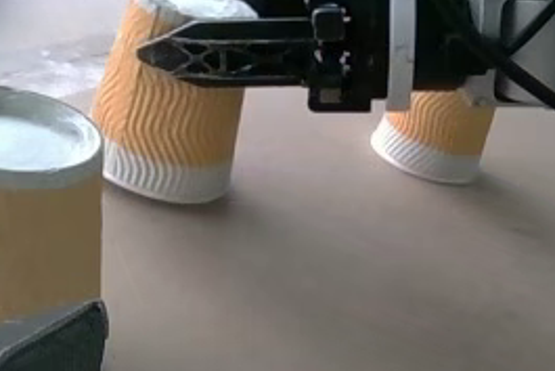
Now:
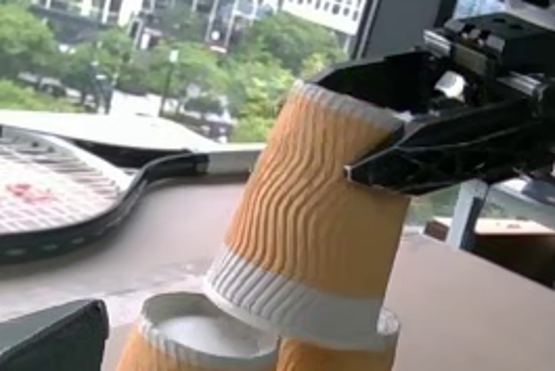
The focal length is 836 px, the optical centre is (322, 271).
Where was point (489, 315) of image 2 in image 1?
hidden
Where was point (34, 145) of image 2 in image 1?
out of view
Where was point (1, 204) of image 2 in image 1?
out of view
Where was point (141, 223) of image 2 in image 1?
out of view
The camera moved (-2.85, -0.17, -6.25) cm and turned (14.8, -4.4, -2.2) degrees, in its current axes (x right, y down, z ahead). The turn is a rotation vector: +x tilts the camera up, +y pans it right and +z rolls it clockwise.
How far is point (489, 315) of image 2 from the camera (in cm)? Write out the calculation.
Match in image 1: hidden, so can't triangulate
Estimated depth ≈ 67.4 cm
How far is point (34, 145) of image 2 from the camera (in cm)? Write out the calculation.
Match in image 1: out of view, so can't triangulate
Estimated depth ≈ 69.3 cm
